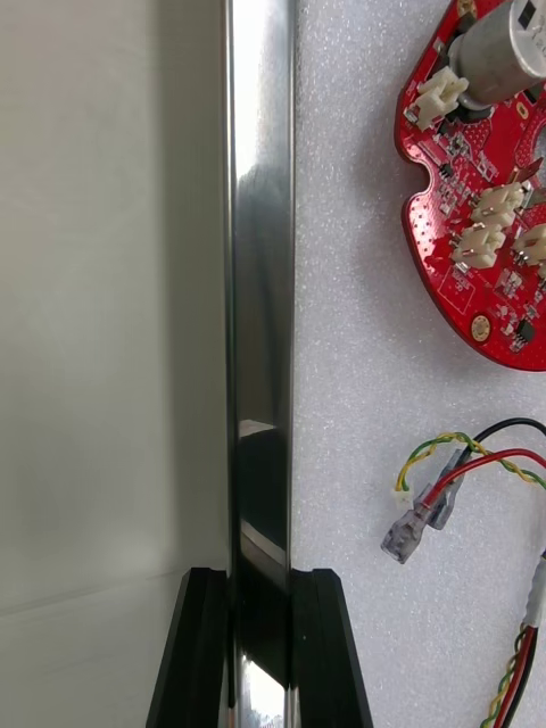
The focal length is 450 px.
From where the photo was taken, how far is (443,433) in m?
0.144

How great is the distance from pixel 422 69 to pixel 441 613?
17.3 centimetres

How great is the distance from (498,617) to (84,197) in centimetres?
19.7

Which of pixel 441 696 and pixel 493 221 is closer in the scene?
pixel 493 221

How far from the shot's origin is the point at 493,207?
0.127 metres

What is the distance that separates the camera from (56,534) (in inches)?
4.20

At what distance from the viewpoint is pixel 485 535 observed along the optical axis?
15.7 cm

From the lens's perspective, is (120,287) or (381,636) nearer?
(120,287)

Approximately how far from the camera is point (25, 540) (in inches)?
4.11

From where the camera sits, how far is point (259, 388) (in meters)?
0.088

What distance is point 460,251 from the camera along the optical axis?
128mm

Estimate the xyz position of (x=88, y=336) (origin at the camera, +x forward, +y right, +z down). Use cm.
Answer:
(10.2, -4.0, -0.6)

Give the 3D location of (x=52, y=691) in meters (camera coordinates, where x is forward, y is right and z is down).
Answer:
(0.113, -0.054, 0.084)

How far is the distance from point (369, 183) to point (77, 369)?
90mm

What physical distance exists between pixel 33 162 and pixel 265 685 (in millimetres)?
121

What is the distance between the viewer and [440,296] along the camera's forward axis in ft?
0.423

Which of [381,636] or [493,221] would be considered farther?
[381,636]
